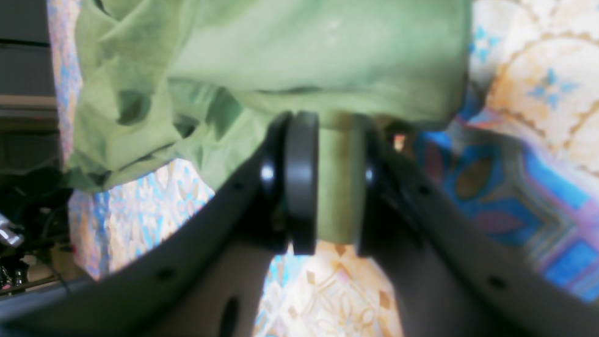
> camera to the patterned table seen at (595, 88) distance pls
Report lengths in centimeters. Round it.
9 centimeters
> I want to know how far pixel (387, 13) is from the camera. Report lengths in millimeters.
105 millimeters
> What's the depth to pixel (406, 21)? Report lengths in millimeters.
103 millimeters
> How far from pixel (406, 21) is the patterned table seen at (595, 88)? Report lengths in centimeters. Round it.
6 centimeters
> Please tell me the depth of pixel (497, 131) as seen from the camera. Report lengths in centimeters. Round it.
11 centimeters
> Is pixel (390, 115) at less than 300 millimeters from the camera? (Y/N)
Y
